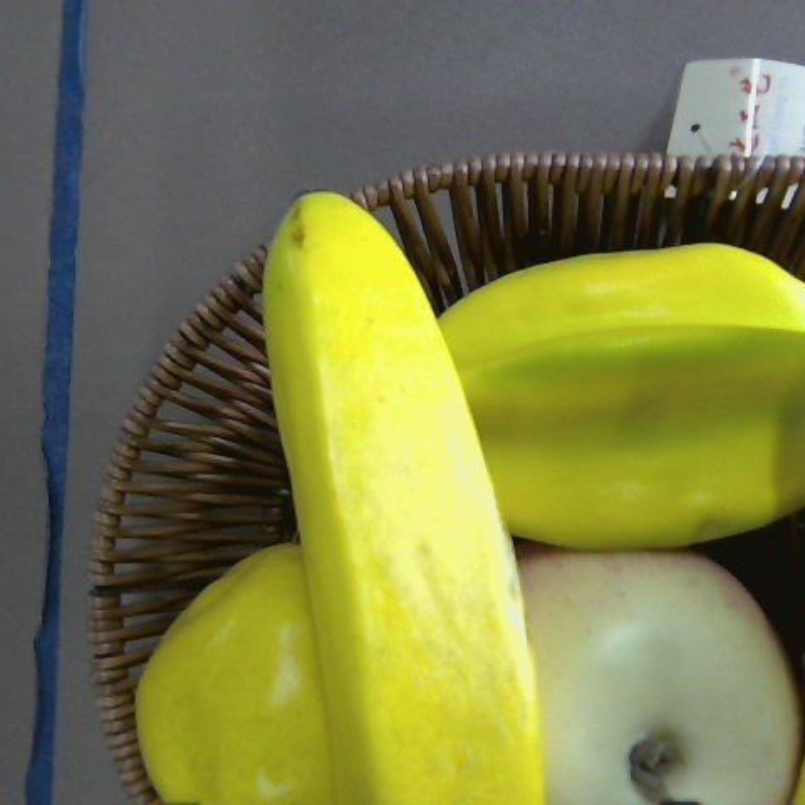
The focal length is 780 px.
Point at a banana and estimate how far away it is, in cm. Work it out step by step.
Pixel: (410, 562)
Edge pixels: (296, 518), (492, 488)
Apparent size = √((492 − 296)² + (518 − 488)²) = 198 px
Real size ≈ 3.7 cm
Depth = focal length × real size ÷ apparent size = 780 × 3.7 ÷ 198 = 14.6 cm
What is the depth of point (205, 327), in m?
0.20
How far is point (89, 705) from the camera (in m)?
0.26
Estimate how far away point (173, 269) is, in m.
0.25
